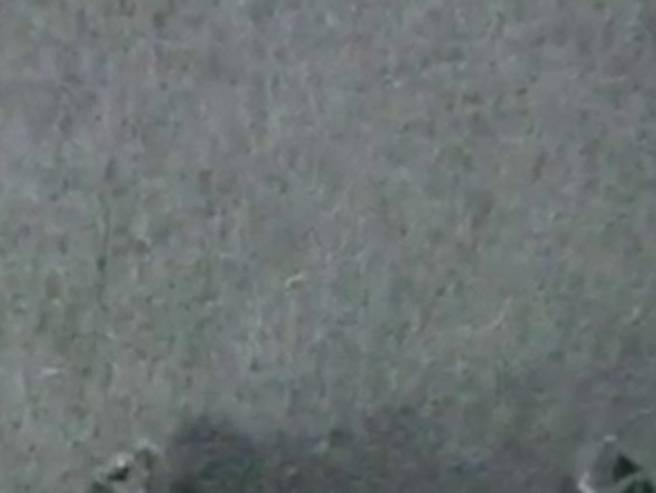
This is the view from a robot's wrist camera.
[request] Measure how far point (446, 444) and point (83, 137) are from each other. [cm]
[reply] Approx. 6.0 cm.
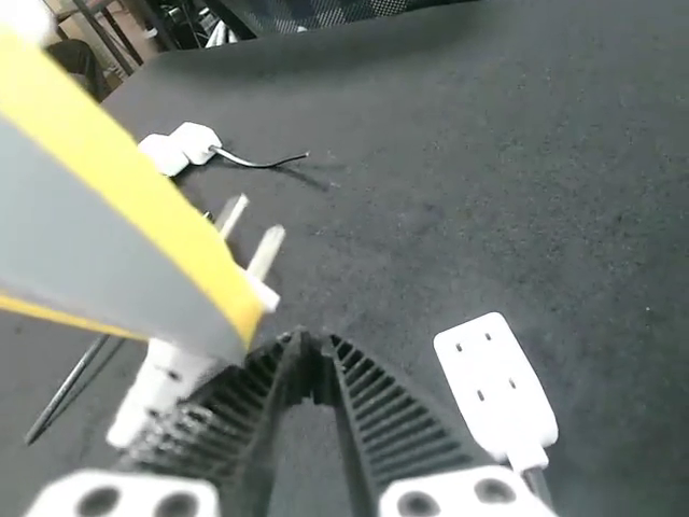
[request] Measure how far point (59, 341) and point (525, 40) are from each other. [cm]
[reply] Approx. 35.7 cm.
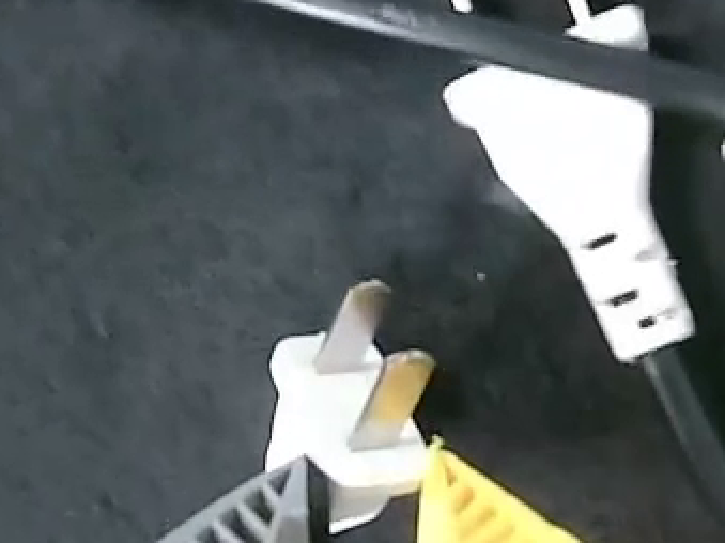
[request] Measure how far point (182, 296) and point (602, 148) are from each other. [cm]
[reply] Approx. 7.0 cm.
